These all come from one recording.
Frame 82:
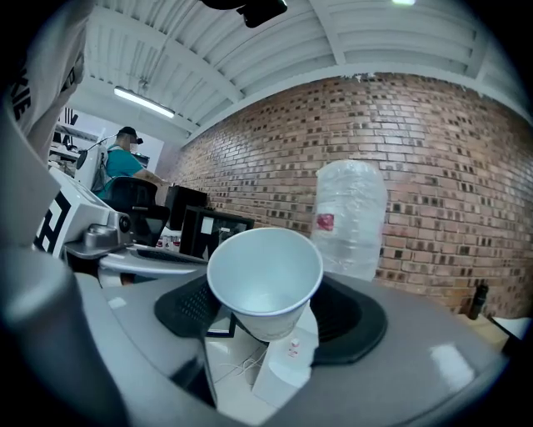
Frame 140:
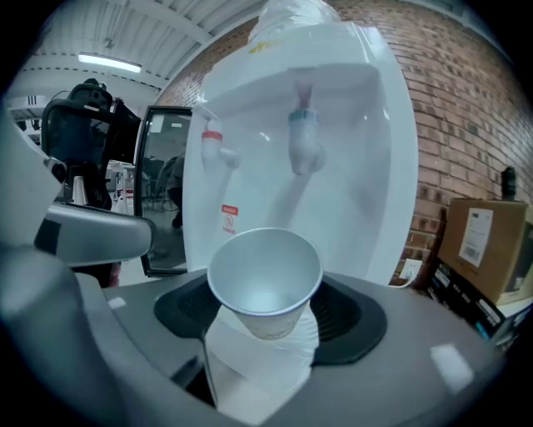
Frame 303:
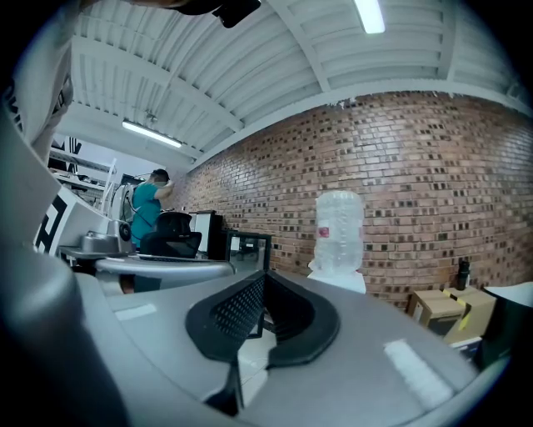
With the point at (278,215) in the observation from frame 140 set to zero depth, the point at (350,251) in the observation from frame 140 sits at -3.7 cm.
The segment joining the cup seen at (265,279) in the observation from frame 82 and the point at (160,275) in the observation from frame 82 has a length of 8.3 cm.
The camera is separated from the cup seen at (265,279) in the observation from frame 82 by 10.1 cm.
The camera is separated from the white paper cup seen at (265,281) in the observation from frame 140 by 10.1 cm.
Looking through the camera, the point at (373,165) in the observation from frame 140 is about 9.1 cm away.
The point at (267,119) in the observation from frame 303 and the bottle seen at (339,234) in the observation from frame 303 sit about 173.0 cm from each other.
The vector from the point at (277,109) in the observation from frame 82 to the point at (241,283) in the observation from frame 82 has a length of 141.9 cm.
